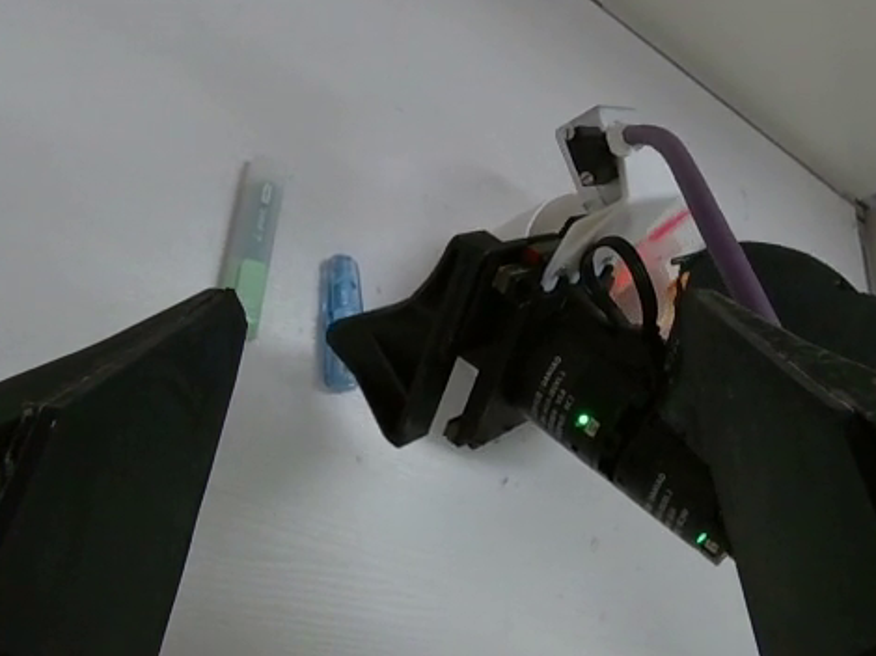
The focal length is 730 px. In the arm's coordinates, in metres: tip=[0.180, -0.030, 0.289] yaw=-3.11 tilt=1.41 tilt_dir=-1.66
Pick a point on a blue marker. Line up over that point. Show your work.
Blue marker: at (340, 269)
Where the gripper would land: (126, 476)
Gap right in the image: about 0.096 m
Gap up in the image: about 0.132 m
Image right, in the arm's axes = (cos(yaw), sin(yaw)) = (cos(-3.11), sin(-3.11)) = (-1.000, -0.032)
Image up, in the arm's axes = (-sin(yaw), cos(yaw)) = (0.032, -1.000)
Move = gap right * image right + gap up * image up = 0.096 * (-1.000, -0.032) + 0.132 * (0.032, -1.000) = (-0.092, -0.135) m
Goal = tip + move = (0.180, -0.030) + (-0.092, -0.135) = (0.088, -0.165) m
Length of the move = sqrt((-0.092)^2 + (-0.135)^2) = 0.163 m
Lined up to begin with (within 0.02 m)? 0.163 >= 0.02, so no
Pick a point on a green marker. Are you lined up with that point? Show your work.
Green marker: at (256, 211)
Where the gripper would land: (126, 476)
Gap right in the image: about 0.039 m
Gap up in the image: about 0.154 m
Image right, in the arm's axes = (cos(yaw), sin(yaw)) = (cos(-3.11), sin(-3.11)) = (-1.000, -0.032)
Image up, in the arm's axes = (-sin(yaw), cos(yaw)) = (0.032, -1.000)
Move = gap right * image right + gap up * image up = 0.039 * (-1.000, -0.032) + 0.154 * (0.032, -1.000) = (-0.034, -0.155) m
Goal = tip + move = (0.180, -0.030) + (-0.034, -0.155) = (0.146, -0.185) m
Length of the move = sqrt((-0.034)^2 + (-0.155)^2) = 0.159 m
Lined up (within 0.02 m)? 0.159 >= 0.02, so no
